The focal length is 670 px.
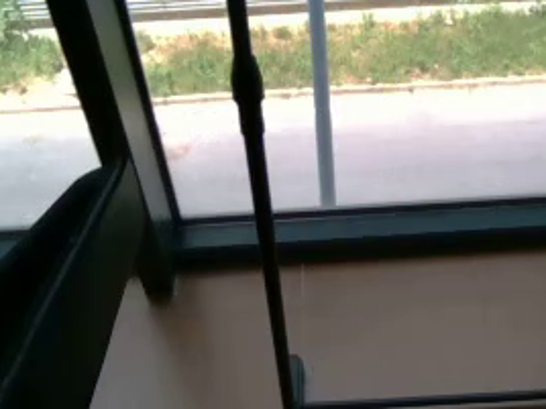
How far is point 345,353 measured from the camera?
42.71 inches

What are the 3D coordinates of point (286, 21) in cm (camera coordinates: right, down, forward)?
(2.8, -33.6, 122.3)

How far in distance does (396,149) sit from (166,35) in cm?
51.1

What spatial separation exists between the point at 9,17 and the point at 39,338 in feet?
4.125

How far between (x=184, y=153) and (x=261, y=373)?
1.568 ft

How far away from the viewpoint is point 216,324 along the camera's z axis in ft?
3.899

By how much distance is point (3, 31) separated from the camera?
1.280 metres

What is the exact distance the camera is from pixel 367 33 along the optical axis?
1.240 m

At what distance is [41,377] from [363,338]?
100.4 centimetres

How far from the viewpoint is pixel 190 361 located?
45.03 inches

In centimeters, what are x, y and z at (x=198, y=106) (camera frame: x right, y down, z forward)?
(-14.2, -19.4, 134.0)

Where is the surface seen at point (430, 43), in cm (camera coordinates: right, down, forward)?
(30.4, -30.8, 124.9)

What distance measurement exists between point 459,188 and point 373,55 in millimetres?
362

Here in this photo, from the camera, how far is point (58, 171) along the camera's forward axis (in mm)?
1492

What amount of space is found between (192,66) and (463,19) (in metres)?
0.518

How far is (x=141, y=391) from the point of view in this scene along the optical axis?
1085mm

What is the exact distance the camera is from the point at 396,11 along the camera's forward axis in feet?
3.952

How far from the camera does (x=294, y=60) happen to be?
127.7 cm
